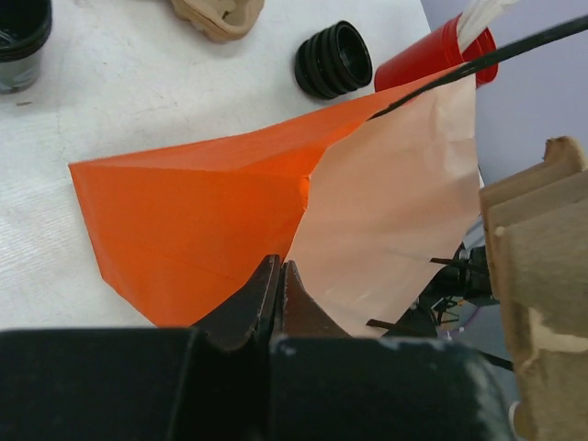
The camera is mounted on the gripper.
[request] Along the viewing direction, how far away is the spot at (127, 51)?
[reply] 397 millimeters.
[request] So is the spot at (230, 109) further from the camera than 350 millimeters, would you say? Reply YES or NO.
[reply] YES.
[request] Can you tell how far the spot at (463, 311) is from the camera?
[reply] 667 millimeters.
